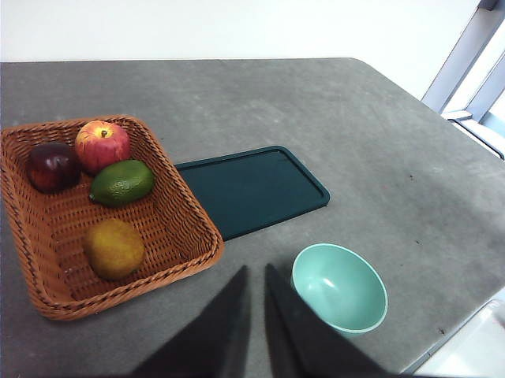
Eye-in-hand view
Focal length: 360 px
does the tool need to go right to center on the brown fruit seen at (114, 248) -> no
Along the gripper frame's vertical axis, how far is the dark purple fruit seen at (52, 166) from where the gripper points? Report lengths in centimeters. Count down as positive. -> +5.7
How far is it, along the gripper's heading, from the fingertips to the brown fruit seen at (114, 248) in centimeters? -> 23.3
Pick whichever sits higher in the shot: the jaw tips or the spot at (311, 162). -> the spot at (311, 162)
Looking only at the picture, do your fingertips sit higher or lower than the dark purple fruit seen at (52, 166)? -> lower
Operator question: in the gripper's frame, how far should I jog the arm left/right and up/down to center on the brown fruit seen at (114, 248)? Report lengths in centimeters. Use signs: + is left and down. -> (+15.5, +12.3)
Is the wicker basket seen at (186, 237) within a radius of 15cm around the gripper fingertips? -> no
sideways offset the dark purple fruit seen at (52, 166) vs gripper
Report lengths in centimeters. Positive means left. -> +25.2
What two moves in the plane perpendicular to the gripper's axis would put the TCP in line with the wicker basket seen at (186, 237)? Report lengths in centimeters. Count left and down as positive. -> (+9.1, +14.3)
